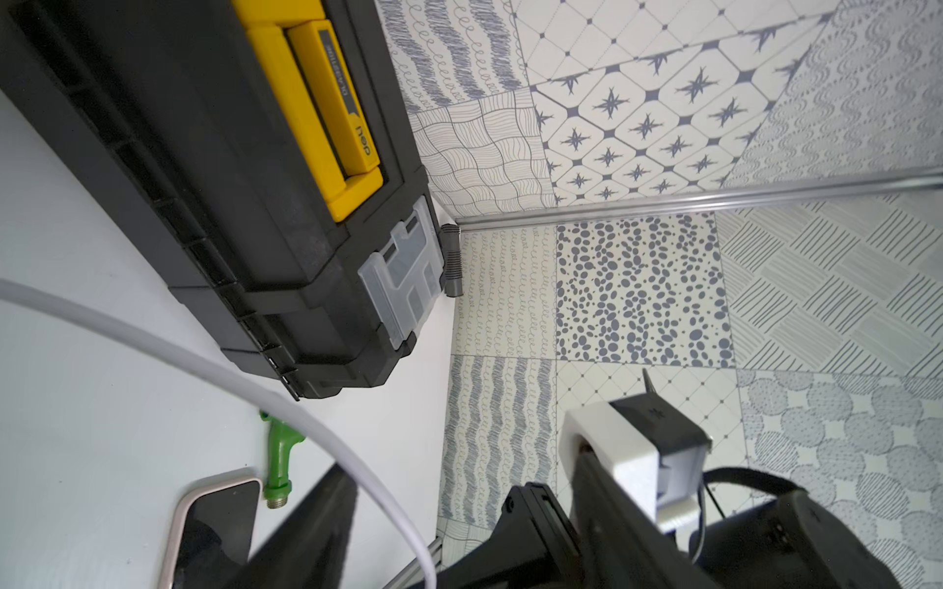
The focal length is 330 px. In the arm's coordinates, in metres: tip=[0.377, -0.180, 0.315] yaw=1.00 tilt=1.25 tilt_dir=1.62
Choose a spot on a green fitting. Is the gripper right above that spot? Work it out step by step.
Green fitting: at (283, 436)
Going straight down, the gripper lands at: (22, 396)
Gap right in the image: about 0.180 m
Gap up in the image: about -0.071 m
Image right, in the arm's axes = (cos(yaw), sin(yaw)) = (cos(1.00), sin(1.00)) = (0.540, 0.841)
Image up, in the arm's axes = (-sin(yaw), cos(yaw)) = (-0.841, 0.540)
Move = gap right * image right + gap up * image up = 0.180 * (0.540, 0.841) + (-0.071) * (-0.841, 0.540) = (0.157, 0.113) m
Target = tip + move = (0.377, -0.180) + (0.157, 0.113) = (0.534, -0.067) m
Length of the move = sqrt(0.157^2 + 0.113^2) = 0.193 m
Lined up (within 0.02 m)? 0.193 >= 0.02, so no
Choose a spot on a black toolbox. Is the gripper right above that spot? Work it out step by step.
Black toolbox: at (139, 87)
Going straight down, the gripper lands at: (22, 396)
Gap right in the image: about -0.011 m, ignoring height (the point only appears right of the landing spot because of the viewpoint)
Gap up in the image: about 0.154 m
Image right, in the arm's axes = (cos(yaw), sin(yaw)) = (cos(1.00), sin(1.00)) = (0.540, 0.841)
Image up, in the arm's axes = (-sin(yaw), cos(yaw)) = (-0.841, 0.540)
Move = gap right * image right + gap up * image up = -0.011 * (0.540, 0.841) + 0.154 * (-0.841, 0.540) = (-0.135, 0.074) m
Target = tip + move = (0.377, -0.180) + (-0.135, 0.074) = (0.242, -0.106) m
Length of the move = sqrt((-0.135)^2 + 0.074^2) = 0.154 m
Lined up (within 0.02 m)? 0.154 >= 0.02, so no
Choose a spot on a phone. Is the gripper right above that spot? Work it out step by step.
Phone: at (214, 516)
Going straight down, the gripper lands at: (22, 396)
Gap right in the image: about 0.122 m
Gap up in the image: about -0.124 m
Image right, in the arm's axes = (cos(yaw), sin(yaw)) = (cos(1.00), sin(1.00)) = (0.540, 0.841)
Image up, in the arm's axes = (-sin(yaw), cos(yaw)) = (-0.841, 0.540)
Move = gap right * image right + gap up * image up = 0.122 * (0.540, 0.841) + (-0.124) * (-0.841, 0.540) = (0.170, 0.036) m
Target = tip + move = (0.377, -0.180) + (0.170, 0.036) = (0.547, -0.144) m
Length of the move = sqrt(0.170^2 + 0.036^2) = 0.174 m
Lined up (within 0.02 m)? 0.174 >= 0.02, so no
